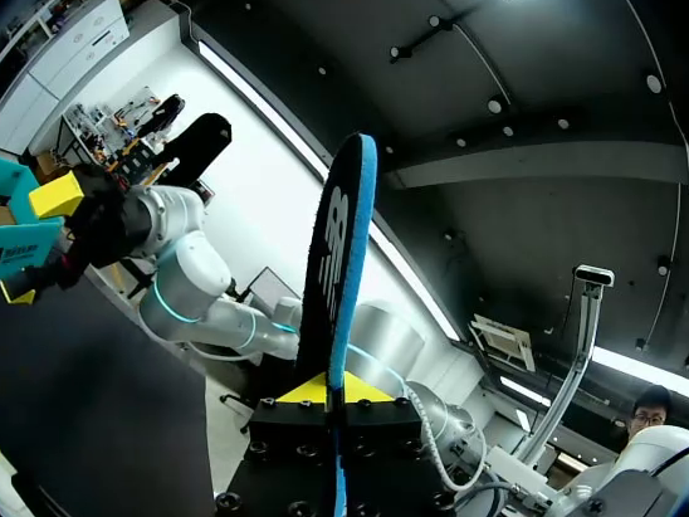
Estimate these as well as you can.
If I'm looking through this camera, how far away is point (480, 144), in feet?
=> 6
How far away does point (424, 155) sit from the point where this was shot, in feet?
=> 8
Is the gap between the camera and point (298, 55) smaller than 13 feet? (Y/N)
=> Y
